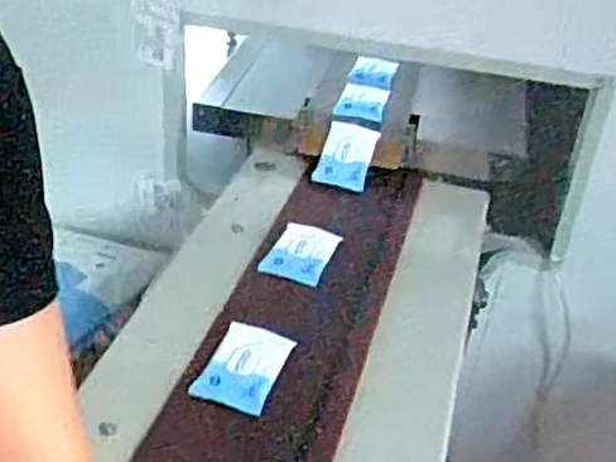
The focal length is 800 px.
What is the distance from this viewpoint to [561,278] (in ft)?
6.64

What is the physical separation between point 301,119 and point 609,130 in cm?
66.4

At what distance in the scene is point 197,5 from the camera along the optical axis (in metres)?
1.68

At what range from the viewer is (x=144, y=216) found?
6.223 ft

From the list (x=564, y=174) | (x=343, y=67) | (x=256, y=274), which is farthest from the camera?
(x=343, y=67)

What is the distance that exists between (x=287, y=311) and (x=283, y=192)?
1.766 feet

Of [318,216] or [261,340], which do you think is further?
[318,216]

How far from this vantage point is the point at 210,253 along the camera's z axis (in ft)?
4.49

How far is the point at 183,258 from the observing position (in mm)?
1357

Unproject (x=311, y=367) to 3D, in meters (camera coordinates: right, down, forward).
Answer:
(0.004, 0.186, 1.083)

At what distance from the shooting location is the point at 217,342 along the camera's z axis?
1093mm

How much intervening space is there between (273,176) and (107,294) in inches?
17.19

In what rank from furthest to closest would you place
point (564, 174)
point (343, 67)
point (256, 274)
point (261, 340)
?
point (343, 67), point (564, 174), point (256, 274), point (261, 340)

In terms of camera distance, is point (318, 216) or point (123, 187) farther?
point (123, 187)

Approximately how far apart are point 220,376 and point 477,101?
1188mm

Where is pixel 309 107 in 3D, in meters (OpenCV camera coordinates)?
(0.004, -0.293, 1.902)

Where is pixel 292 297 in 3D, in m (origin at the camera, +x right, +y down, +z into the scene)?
(-0.025, 0.103, 1.240)

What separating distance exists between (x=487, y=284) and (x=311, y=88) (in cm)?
72.2

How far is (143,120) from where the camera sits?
71.61 inches

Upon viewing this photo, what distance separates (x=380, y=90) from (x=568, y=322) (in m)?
0.76

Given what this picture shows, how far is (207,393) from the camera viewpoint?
39.34 inches

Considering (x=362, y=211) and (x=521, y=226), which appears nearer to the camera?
(x=362, y=211)

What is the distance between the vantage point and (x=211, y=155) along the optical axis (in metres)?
1.95
